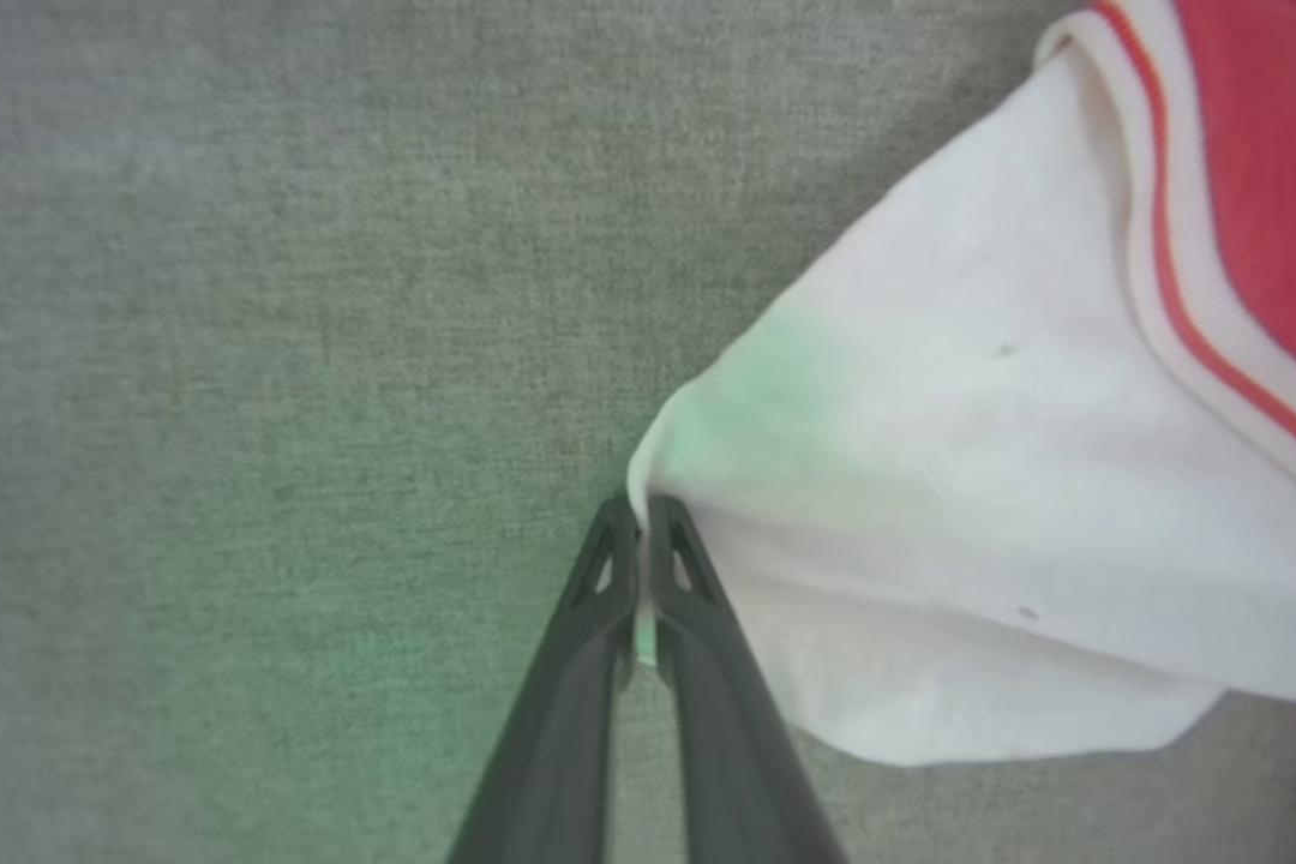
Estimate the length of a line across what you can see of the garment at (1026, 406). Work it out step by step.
Real span ~ 12.1 cm
Edges: (1026, 84), (1026, 756)
Span in pixels = 756 - 84 = 672 px
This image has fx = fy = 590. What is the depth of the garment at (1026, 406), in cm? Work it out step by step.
Depth = focal length * real span / span in pixels = 590 * 12.1 / 672 = 10.6 cm
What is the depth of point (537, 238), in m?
0.086
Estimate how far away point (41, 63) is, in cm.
7.6
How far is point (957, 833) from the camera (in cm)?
12.6
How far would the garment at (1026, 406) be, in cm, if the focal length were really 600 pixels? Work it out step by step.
Depth = focal length * real span / span in pixels = 600 * 12.1 / 672 = 10.8 cm
